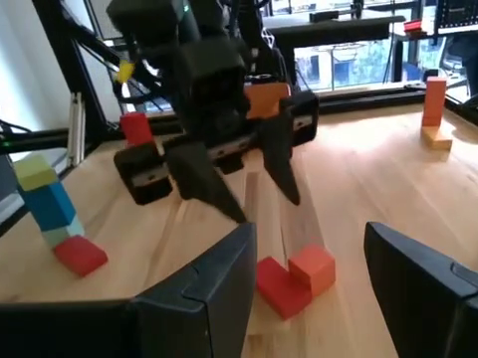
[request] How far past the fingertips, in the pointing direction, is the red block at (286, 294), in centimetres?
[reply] 12.6
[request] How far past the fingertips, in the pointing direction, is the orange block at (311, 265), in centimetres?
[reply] 14.3
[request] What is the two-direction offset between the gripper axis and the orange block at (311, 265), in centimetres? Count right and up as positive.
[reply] [1.1, -11.3]
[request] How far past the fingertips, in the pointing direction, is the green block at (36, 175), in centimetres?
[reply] 20.3
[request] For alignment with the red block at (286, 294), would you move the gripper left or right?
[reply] left
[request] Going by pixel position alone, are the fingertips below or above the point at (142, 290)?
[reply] above
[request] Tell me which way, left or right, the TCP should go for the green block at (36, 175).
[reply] left
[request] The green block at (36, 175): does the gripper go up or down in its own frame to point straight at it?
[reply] down
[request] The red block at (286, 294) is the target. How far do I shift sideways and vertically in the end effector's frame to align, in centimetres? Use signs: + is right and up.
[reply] [-1.0, -13.2]
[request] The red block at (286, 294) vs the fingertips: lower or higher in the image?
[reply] lower
